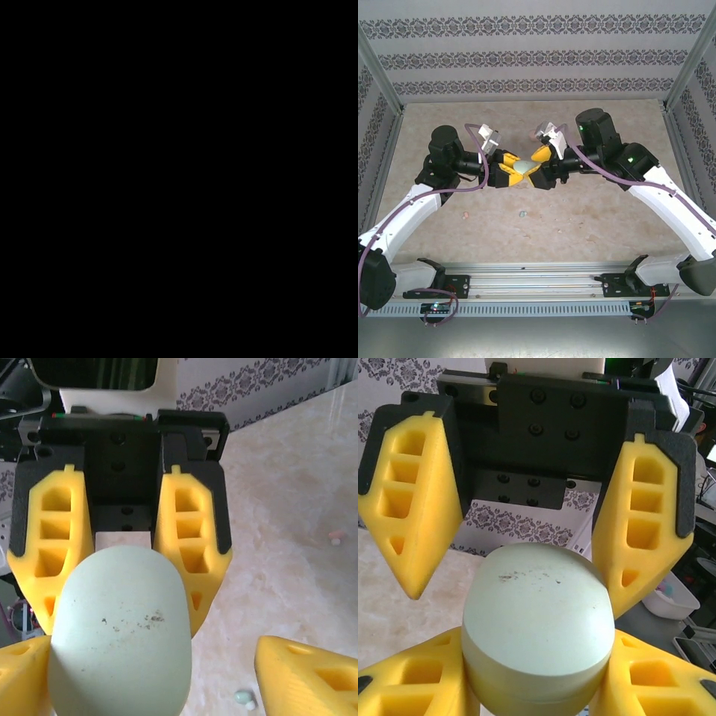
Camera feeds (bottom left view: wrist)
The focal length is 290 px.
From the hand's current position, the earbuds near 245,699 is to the right.
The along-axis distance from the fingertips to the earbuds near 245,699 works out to 0.175 m.
